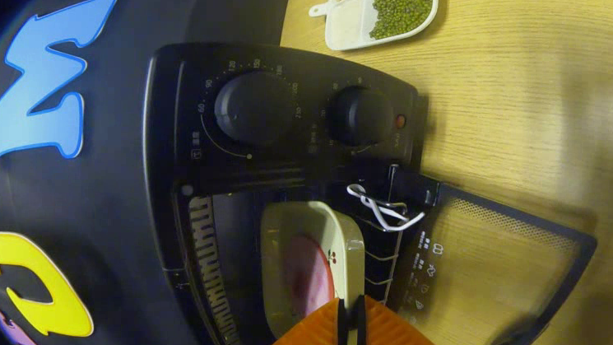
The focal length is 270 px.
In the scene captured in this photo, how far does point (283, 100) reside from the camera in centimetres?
11.4

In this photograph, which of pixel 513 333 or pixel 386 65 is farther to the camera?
pixel 386 65

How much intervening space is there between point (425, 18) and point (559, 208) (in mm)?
189

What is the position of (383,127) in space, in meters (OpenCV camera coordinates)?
(0.042, -0.029, 0.141)

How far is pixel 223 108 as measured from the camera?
0.10 metres

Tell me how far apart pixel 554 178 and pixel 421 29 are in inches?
6.27

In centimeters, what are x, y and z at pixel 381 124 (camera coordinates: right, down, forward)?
(4.1, -3.1, 14.0)

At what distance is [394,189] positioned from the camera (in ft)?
0.57

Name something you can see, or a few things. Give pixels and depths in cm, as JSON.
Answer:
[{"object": "cream plate", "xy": [348, 252], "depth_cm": 12.5}, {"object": "black electric oven", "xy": [279, 112], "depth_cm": 11.3}]

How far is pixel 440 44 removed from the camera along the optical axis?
0.17 meters

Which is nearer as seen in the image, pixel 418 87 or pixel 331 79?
pixel 331 79

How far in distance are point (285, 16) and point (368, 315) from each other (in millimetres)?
518

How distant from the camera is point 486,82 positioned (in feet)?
0.47

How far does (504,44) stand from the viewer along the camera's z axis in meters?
0.12

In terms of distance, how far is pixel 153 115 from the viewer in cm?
9.3

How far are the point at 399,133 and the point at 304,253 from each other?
0.373ft

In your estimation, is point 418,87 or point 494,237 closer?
point 494,237

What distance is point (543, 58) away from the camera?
0.10 meters
